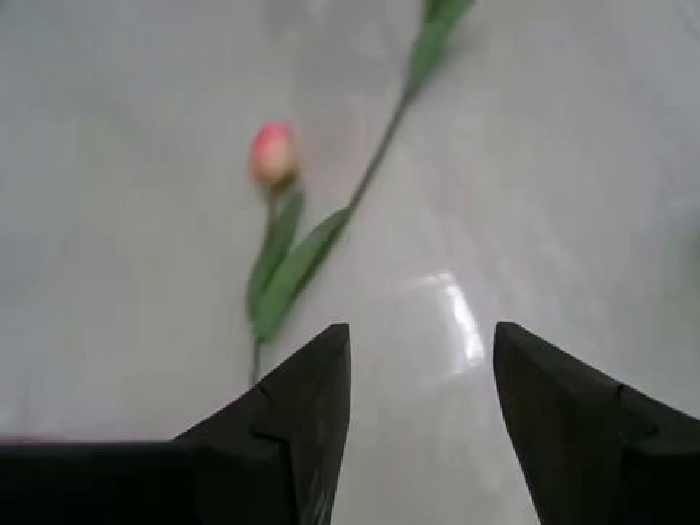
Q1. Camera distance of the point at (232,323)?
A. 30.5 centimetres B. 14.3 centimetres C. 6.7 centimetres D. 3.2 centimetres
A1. A

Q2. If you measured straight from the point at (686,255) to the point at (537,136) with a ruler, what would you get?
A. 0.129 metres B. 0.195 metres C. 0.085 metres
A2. A

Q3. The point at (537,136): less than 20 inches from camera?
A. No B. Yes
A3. B

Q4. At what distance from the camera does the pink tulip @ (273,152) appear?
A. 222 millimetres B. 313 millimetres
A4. B

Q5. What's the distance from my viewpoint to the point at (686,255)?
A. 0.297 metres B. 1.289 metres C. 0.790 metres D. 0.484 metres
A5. A

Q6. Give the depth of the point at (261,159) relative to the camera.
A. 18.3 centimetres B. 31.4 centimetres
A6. B

